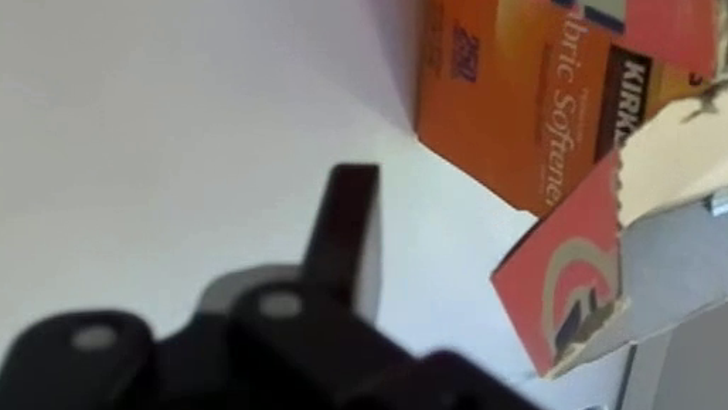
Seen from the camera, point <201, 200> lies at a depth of 0.405 meters.
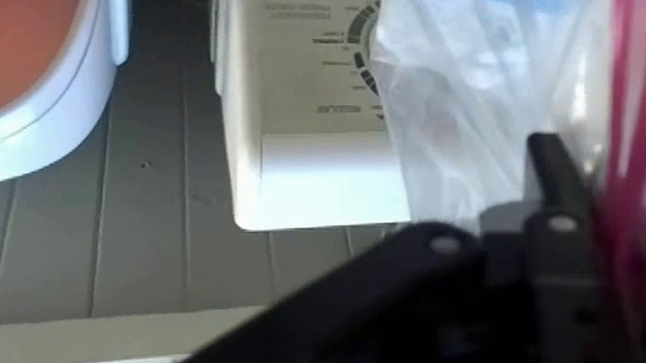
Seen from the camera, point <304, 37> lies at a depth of 0.574 meters.
